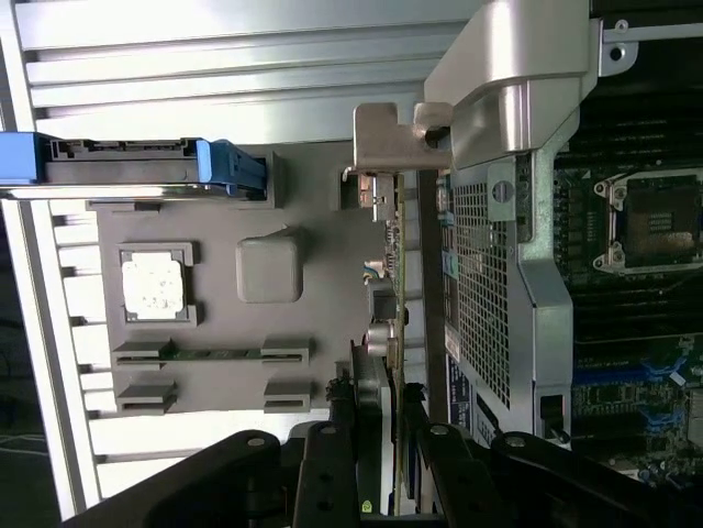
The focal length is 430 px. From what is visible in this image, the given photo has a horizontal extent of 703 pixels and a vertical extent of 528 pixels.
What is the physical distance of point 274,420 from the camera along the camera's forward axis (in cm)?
35.8

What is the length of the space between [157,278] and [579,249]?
12.39 inches

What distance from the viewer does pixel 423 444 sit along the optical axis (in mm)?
103

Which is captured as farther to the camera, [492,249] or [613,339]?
[613,339]

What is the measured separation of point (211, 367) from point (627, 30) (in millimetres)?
329

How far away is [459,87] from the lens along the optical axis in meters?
0.199

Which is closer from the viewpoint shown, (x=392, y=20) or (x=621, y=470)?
(x=392, y=20)

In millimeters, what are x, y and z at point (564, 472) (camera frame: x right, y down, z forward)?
(44, 42, 89)

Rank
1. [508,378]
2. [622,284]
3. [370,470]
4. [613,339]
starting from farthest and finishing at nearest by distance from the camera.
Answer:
1. [622,284]
2. [613,339]
3. [508,378]
4. [370,470]

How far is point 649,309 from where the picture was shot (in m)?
0.330

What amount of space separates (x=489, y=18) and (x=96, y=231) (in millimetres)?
309

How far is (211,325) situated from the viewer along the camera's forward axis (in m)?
0.340

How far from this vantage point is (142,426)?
359 mm

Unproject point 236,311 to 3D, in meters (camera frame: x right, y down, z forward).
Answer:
(-0.089, 0.033, 0.339)

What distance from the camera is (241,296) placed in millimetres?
197

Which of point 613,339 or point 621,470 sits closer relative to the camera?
point 613,339

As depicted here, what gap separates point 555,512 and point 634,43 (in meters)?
0.168

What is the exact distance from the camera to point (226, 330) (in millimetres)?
341

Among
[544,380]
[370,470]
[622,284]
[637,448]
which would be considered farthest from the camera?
[637,448]

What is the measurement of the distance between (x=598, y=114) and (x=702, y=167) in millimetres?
90

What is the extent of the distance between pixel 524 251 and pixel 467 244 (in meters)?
0.075

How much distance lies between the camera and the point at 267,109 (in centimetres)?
32.4

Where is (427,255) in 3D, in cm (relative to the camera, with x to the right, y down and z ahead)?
(5.8, -1.0, 32.5)
